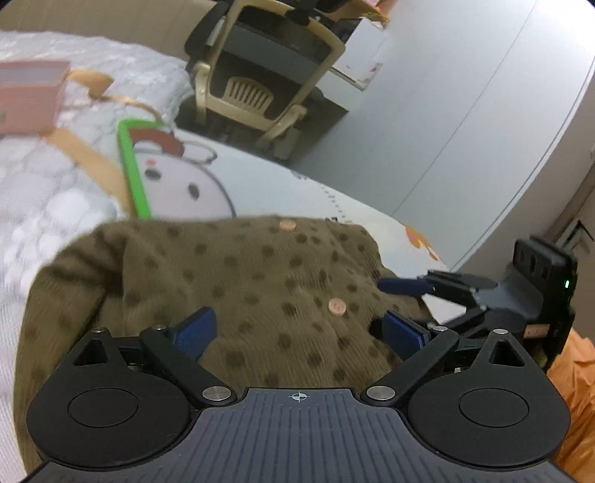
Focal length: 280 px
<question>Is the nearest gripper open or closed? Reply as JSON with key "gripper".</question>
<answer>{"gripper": "open"}</answer>
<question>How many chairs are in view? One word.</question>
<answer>One</answer>
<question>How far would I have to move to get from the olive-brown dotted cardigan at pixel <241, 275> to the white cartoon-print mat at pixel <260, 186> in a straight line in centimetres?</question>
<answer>I'd say 20.1 centimeters.</answer>
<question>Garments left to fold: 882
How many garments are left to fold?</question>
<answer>882 garments</answer>
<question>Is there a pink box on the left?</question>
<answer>Yes, there is.</answer>
